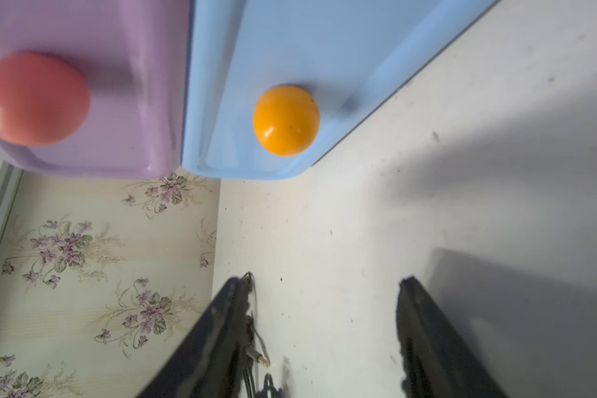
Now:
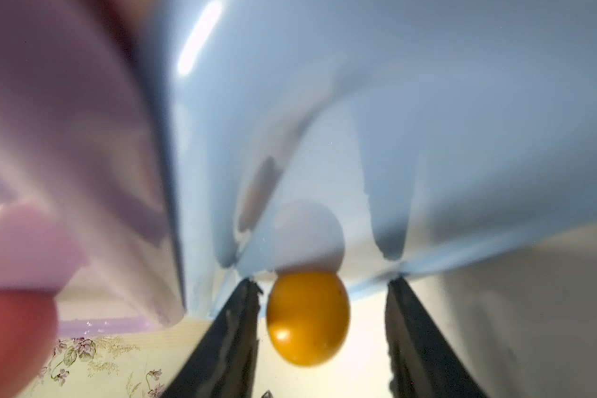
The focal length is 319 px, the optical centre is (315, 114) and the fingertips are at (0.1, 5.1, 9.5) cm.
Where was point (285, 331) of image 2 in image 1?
[269, 128]
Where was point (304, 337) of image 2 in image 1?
[283, 126]
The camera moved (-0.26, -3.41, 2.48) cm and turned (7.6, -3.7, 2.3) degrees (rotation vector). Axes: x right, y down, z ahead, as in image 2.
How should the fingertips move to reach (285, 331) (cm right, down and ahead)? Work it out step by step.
In image 1: (269, 128)
Lens distortion: small, but non-square pixels can throw off triangulation
Depth ≈ 9.0 cm
Right of the camera ≈ -0.9 cm
Down from the camera ≈ 5.7 cm
From the fingertips = (right, down, depth) − fingertips = (-0.9, 5.7, 9.0) − (0.1, 5.1, 9.5) = (-1.0, 0.6, -0.5) cm
Between the fingers? yes
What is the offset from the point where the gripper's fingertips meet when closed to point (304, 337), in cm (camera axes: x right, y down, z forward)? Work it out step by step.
In image 1: (283, 126)
Lens distortion: small, but non-square pixels can throw off triangulation
Depth ≈ 8.8 cm
Right of the camera ≈ -0.3 cm
Down from the camera ≈ 5.8 cm
From the fingertips = (right, down, depth) − fingertips = (-0.3, 5.8, 8.8) − (0.1, 5.1, 9.5) = (-0.4, 0.7, -0.7) cm
Between the fingers? yes
